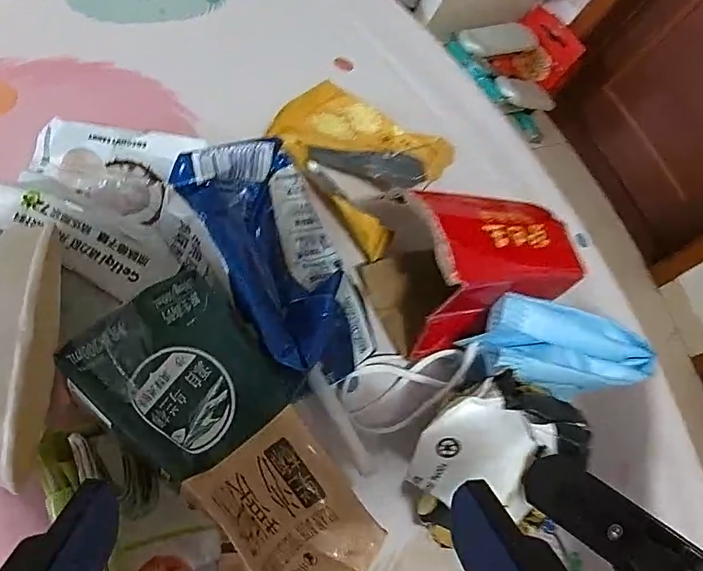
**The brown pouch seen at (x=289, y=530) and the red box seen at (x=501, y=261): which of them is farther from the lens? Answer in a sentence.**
In terms of distance to the camera, between the brown pouch seen at (x=289, y=530) and the red box seen at (x=501, y=261) the larger belongs to the red box.

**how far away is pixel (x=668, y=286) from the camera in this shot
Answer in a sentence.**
The z-distance from the camera to pixel (x=668, y=286) is 61.3 in.

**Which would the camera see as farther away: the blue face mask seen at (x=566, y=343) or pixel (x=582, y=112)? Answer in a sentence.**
Between the blue face mask seen at (x=566, y=343) and pixel (x=582, y=112), the greater distance from the camera belongs to pixel (x=582, y=112).

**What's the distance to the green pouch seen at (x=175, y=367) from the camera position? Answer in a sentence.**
Seen from the camera, the green pouch seen at (x=175, y=367) lies at a depth of 5.3 in.

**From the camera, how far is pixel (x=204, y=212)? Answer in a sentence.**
Pixel (x=204, y=212) has a depth from the camera of 6.6 in.

